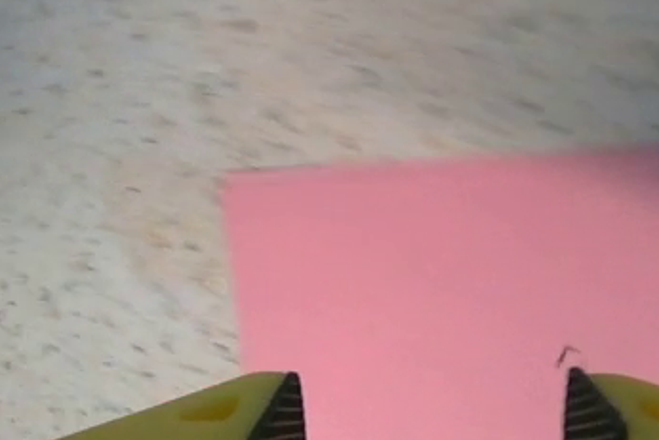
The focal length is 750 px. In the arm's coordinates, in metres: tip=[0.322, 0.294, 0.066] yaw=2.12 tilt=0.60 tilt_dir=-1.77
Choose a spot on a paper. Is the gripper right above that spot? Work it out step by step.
Paper: pixel (614, 317)
Going straight down, the gripper lands at: (571, 293)
Gap right in the picture ≈ 0.008 m
Gap up in the picture ≈ -0.004 m
Picture right, in the arm's axes = (cos(yaw), sin(yaw)) = (cos(2.12), sin(2.12)) = (-0.522, 0.853)
Picture up, in the arm's axes = (-sin(yaw), cos(yaw)) = (-0.853, -0.522)
Move = gap right × picture right + gap up × picture up = 0.008 × (-0.522, 0.853) + (-0.004) × (-0.853, -0.522) = (-0.001, 0.009) m
Goal = tip + move = (0.322, 0.294) + (-0.001, 0.009) = (0.321, 0.303) m
Length of the move = √((-0.001)² + 0.009²) = 0.009 m
Lined up (within 0.02 m)? 0.009 < 0.02, so yes
